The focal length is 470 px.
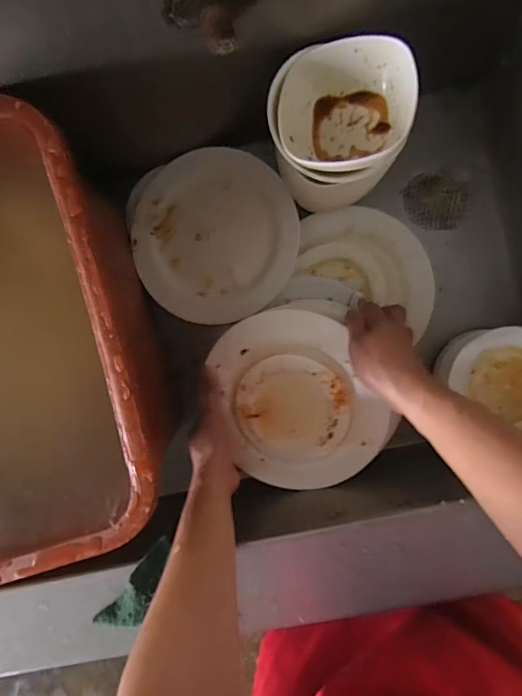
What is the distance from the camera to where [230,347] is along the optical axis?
23.94 inches

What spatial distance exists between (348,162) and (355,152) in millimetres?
35

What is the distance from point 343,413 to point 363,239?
25.7cm

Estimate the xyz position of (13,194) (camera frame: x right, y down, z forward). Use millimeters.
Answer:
(-279, -172, 526)

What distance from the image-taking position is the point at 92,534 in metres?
0.45

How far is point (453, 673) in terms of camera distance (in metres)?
0.45

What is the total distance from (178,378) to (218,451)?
167 mm

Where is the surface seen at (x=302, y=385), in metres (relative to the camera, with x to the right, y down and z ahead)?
(0.053, 0.047, 0.596)

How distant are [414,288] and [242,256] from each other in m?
0.25

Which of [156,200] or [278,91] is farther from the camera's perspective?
[156,200]

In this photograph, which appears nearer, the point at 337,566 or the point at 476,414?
the point at 476,414

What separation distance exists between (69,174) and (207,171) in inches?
10.66

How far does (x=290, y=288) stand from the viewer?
650 mm

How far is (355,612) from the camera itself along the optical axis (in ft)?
1.72

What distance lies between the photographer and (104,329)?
43.7cm

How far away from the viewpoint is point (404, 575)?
513 mm

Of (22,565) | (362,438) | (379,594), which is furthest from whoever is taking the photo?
(362,438)

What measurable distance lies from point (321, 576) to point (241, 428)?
8.15 inches

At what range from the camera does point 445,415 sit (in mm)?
427

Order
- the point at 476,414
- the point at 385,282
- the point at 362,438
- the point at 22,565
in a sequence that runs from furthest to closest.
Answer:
the point at 385,282 → the point at 362,438 → the point at 22,565 → the point at 476,414

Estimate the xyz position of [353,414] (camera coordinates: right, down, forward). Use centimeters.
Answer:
(11.8, 8.5, 59.3)

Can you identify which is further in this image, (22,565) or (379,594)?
(379,594)

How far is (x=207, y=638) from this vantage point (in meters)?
0.39
